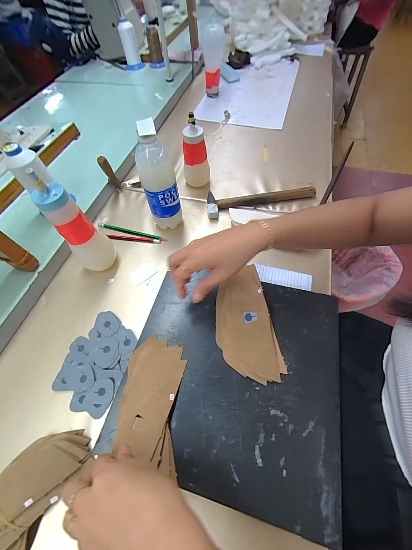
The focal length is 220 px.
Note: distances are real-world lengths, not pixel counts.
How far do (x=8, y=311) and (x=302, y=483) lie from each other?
1.679 ft

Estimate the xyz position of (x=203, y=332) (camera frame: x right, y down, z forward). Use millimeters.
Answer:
(-4, 93, 359)

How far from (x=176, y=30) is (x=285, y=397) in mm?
1621

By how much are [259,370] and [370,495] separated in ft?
0.649

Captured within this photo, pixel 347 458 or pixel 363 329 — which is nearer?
pixel 347 458

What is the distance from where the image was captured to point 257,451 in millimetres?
281

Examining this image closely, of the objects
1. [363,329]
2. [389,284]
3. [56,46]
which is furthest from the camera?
[56,46]

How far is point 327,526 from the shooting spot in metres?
0.247

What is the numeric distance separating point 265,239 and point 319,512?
319 mm

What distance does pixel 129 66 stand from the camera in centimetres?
89.8

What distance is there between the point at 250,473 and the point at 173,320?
0.220m

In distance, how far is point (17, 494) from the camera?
0.856 feet

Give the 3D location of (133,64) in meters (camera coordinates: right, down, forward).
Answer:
(-0.293, -0.844, 0.896)

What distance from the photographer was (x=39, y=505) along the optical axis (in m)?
0.263

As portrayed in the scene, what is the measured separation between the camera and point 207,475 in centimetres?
27.2

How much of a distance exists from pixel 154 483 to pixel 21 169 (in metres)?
0.534

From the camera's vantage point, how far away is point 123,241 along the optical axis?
0.492 m

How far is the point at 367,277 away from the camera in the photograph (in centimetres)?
87.4

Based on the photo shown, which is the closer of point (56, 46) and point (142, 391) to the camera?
point (142, 391)

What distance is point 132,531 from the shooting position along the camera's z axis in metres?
0.177

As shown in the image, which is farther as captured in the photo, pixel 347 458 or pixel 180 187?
pixel 180 187

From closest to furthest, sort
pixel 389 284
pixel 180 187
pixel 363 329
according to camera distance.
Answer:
1. pixel 363 329
2. pixel 180 187
3. pixel 389 284

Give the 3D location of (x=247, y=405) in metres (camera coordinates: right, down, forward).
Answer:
(0.057, 0.178, 0.307)
